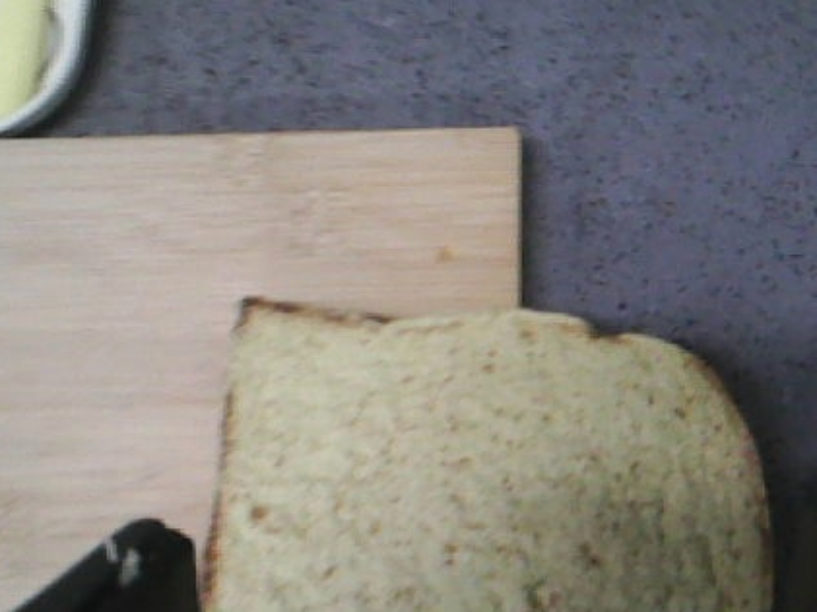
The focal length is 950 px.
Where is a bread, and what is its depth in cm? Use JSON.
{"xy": [490, 560], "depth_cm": 24.6}
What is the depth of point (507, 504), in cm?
25.0
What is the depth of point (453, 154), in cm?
29.3
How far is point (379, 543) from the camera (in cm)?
25.1
